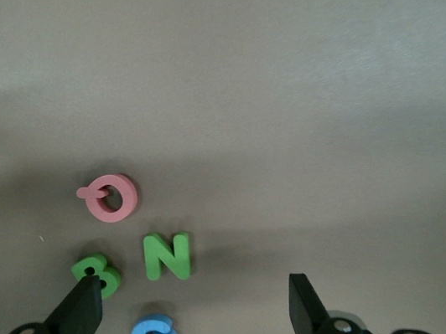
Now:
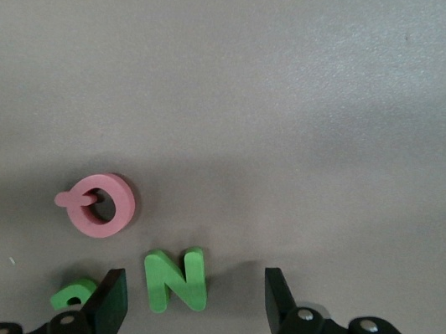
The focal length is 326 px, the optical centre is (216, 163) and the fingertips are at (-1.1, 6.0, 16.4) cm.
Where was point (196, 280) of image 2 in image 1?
[182, 256]
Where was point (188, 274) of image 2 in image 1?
[176, 251]
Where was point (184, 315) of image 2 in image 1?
[174, 281]
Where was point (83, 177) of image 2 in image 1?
[98, 176]
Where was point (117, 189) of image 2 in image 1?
[124, 186]
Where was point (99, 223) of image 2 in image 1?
[109, 211]
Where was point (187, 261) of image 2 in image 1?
[175, 242]
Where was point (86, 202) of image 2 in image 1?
[100, 195]
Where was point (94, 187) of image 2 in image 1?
[106, 184]
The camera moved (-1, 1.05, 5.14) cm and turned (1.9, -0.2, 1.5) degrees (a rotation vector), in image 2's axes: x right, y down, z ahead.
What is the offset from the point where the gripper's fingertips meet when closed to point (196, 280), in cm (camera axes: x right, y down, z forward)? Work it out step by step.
Same point in image 1: (182, 256)
Lens distortion: small
Corrected for the turn = (182, 256) rotated by (-1.9, 0.2, -1.5) degrees = (185, 269)
Disparity in x = 185 − 196 = -11 px
Pixels from centre = 185 − 216 = -31 px
Depth = (focal length × move right − pixels from centre × move ahead) ÷ disparity = (326 × (-1) − (-31) × 5.14) ÷ (-11) = (-326 − (-159.34)) ÷ (-11) = -166.66 ÷ (-11) = 15.2 cm
Right of the camera = (x − centre x) × depth ÷ focal length = (196 − 216) × 15.2 ÷ 326 = -0.9 cm
Down from the camera = (y − centre y) × depth ÷ focal length = (280 − 163) × 15.2 ÷ 326 = 5.5 cm
Offset = (right, down, depth) − fingertips = (-0.9, 5.5, 15.2) − (-1.1, 6.0, 16.4) = (0.2, -0.5, -1.2) cm
Between the fingers? yes
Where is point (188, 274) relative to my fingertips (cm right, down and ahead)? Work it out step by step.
Same point in image 1: (176, 251)
Lens distortion: small, but the parallax is too slight for a reliable depth
Depth ≈ 16.1 cm
Right of the camera = (x − centre x) × depth ÷ focal length = (188 − 216) × 16.1 ÷ 326 = -1.4 cm
Down from the camera = (y − centre y) × depth ÷ focal length = (274 − 163) × 16.1 ÷ 326 = 5.5 cm
Offset = (right, down, depth) − fingertips = (-1.4, 5.5, 16.1) − (-1.1, 6.0, 16.4) = (-0.3, -0.5, -0.3) cm
Between the fingers? yes
